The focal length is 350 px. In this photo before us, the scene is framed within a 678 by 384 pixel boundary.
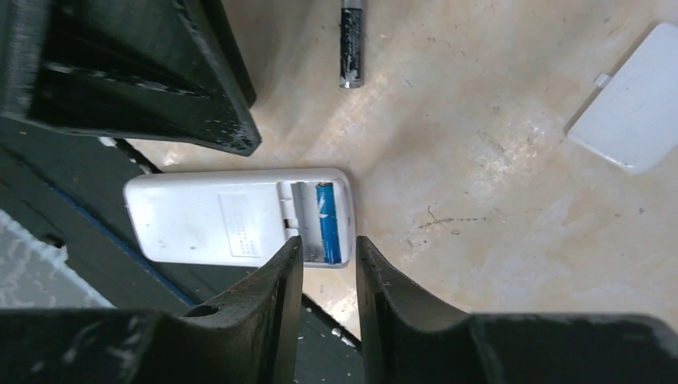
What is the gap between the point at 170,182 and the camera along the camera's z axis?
19.2 centimetres

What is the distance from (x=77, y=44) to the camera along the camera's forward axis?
9.9 cm

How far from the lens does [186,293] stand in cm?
23.6

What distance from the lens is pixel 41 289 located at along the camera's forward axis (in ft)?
0.885

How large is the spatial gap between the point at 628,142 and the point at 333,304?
0.544 feet

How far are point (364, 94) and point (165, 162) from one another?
0.416 ft

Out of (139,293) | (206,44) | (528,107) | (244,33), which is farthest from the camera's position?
(139,293)

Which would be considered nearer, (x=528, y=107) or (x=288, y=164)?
(x=528, y=107)

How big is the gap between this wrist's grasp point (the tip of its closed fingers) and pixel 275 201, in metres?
0.041

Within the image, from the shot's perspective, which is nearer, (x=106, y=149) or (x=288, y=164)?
(x=288, y=164)

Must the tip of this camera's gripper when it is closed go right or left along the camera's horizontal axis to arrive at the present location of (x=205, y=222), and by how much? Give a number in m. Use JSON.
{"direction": "left", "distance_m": 0.071}

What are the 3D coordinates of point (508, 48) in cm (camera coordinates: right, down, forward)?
(7.0, -6.0, 14.1)

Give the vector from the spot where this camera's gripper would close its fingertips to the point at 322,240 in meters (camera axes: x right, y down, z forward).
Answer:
(-0.004, 0.003, 0.026)

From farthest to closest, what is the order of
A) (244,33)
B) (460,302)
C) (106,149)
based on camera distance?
(106,149) → (460,302) → (244,33)

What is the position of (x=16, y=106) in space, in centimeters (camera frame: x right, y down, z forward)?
(-9.1, -2.5, 9.7)

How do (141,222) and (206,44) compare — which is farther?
(141,222)

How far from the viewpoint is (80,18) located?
3.75 inches

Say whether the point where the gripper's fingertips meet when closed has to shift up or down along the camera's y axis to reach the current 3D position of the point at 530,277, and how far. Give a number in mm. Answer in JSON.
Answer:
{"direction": "down", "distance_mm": 21}

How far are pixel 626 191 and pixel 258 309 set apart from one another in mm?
162

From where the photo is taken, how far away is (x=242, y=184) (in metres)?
0.180

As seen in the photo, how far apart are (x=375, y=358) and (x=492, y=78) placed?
0.125m

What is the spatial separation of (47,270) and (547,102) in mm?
345

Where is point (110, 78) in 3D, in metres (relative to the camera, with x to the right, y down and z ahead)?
(-0.071, -0.036, 0.106)

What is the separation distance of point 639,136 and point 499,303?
0.325 ft

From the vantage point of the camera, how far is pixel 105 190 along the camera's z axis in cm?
22.3

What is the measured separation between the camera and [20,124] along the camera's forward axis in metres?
0.221

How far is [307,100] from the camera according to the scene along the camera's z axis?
171mm
